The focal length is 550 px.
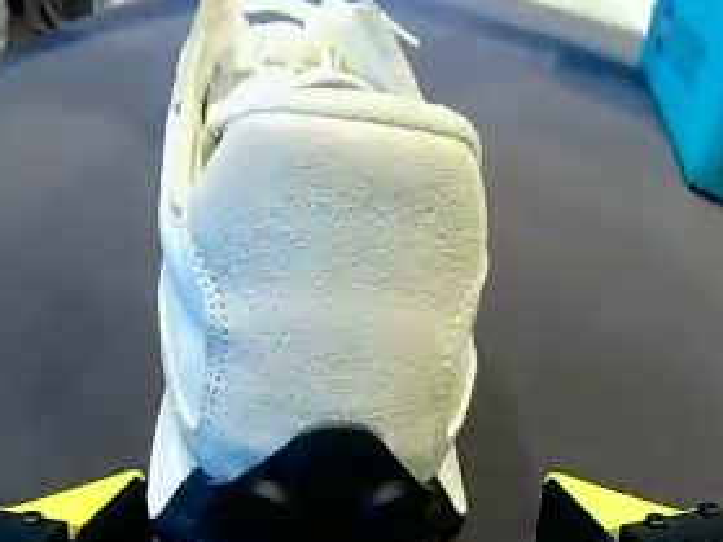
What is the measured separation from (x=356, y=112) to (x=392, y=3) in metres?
0.656

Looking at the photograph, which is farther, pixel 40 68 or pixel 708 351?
pixel 40 68

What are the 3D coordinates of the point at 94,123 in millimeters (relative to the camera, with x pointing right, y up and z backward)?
(-177, 100, -324)

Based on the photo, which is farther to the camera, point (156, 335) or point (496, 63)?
point (496, 63)

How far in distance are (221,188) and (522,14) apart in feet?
2.497

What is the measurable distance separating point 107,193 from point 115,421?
0.473ft

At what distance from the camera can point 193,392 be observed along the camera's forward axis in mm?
92

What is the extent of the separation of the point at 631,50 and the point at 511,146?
464 mm

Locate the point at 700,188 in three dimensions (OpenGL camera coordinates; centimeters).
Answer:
(24.5, 6.1, -33.6)

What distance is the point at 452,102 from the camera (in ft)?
1.289

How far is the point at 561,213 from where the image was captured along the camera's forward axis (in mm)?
289

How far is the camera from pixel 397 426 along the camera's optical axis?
8.7 cm

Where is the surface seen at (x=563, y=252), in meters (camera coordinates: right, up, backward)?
(0.101, 0.009, -0.261)

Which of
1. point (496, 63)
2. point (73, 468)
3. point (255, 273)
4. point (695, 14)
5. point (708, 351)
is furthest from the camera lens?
point (496, 63)

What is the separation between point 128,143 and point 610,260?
0.282 m

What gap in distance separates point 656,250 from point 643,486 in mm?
156

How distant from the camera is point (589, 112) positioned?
0.420 meters

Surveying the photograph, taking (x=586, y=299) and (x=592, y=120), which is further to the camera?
(x=592, y=120)

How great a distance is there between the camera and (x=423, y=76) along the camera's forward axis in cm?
43.4

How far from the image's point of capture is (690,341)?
22.0 cm

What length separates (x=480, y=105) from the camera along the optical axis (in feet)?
1.306

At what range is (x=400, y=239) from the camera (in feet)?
0.257

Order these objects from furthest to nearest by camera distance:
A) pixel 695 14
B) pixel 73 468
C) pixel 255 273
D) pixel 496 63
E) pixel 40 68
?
pixel 496 63, pixel 40 68, pixel 695 14, pixel 73 468, pixel 255 273
